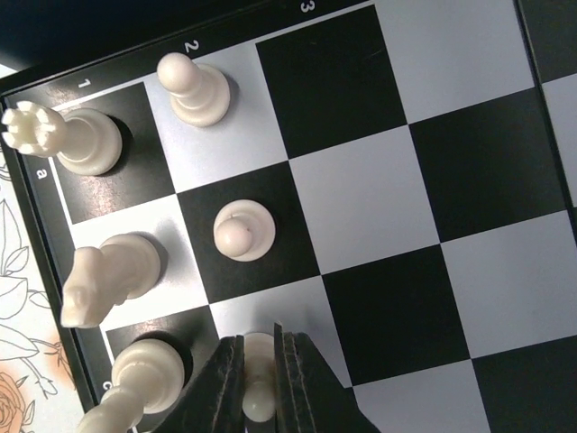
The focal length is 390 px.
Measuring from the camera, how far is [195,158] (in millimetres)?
103

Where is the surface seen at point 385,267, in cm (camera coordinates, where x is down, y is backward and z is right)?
(1.3, -10.3, 2.5)

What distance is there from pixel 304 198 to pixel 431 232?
0.111 feet

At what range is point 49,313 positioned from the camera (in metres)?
0.12

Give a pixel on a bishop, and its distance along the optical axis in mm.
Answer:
(136, 380), 93 mm

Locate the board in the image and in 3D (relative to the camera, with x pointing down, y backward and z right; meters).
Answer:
(433, 181), at (-0.009, -0.102, 0.037)

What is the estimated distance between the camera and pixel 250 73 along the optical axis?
0.10m

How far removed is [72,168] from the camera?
97 mm

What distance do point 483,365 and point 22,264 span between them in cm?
14.4

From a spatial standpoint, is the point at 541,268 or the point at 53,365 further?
the point at 53,365

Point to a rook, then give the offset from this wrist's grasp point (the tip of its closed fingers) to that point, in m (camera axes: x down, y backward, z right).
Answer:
[59,136], offset (-0.052, 0.016, -0.044)

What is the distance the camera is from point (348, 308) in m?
0.10

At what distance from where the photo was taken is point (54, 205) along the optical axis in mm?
104

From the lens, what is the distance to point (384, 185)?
4.02 inches

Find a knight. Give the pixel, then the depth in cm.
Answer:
(105, 276), 8.2 cm

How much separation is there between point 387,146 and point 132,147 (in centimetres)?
6.8

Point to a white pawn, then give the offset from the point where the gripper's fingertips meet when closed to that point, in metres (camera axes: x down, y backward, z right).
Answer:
[260, 360], offset (0.002, -0.003, -0.002)

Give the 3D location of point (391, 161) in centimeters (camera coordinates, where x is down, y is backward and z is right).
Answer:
(-1.4, -10.2, 2.6)

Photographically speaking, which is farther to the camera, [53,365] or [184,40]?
[53,365]

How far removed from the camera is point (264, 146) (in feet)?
0.34

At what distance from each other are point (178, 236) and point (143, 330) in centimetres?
2.9
